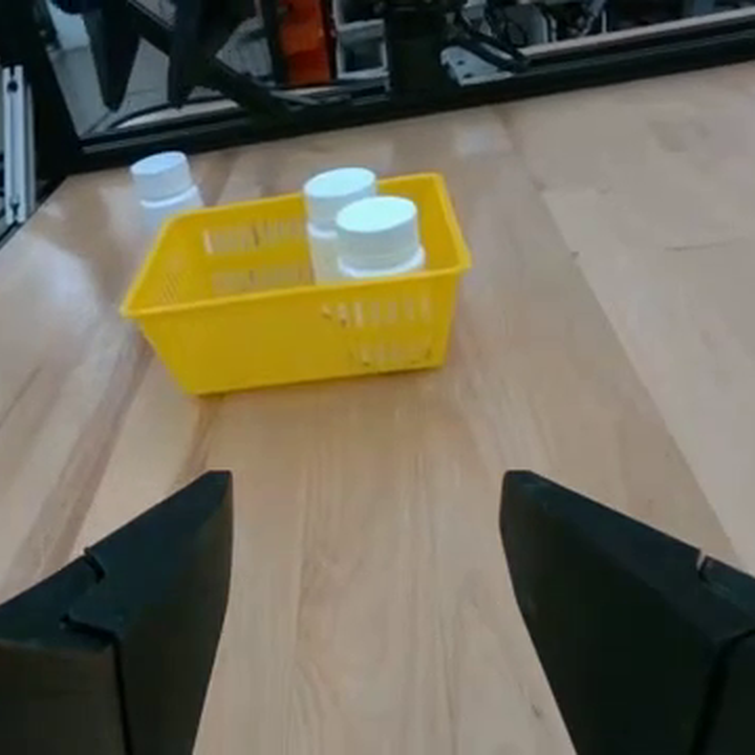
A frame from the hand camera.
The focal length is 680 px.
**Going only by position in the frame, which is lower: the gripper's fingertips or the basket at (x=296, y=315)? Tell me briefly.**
The gripper's fingertips are lower in the frame.

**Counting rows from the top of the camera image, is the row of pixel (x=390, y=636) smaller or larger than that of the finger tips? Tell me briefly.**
The row number is larger for pixel (x=390, y=636).

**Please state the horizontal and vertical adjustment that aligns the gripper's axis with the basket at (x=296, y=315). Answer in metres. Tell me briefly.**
The gripper should go 0.012 meters left and 0.023 meters down.

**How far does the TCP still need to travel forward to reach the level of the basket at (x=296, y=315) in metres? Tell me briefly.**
I'd say 0.194 meters.

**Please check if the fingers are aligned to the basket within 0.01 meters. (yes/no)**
no

